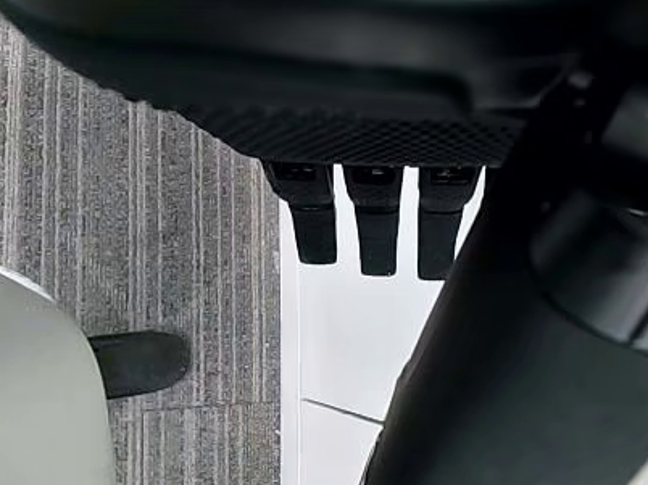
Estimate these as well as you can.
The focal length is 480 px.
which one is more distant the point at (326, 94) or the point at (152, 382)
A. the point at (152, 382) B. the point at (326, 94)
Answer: A. the point at (152, 382)
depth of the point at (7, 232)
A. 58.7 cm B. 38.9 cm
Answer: A. 58.7 cm
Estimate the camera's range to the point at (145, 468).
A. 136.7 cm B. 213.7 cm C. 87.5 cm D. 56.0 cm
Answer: D. 56.0 cm
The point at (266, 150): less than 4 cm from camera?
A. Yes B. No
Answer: B. No
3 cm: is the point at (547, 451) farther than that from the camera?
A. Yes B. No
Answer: A. Yes
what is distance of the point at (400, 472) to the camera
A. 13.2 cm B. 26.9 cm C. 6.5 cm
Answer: C. 6.5 cm
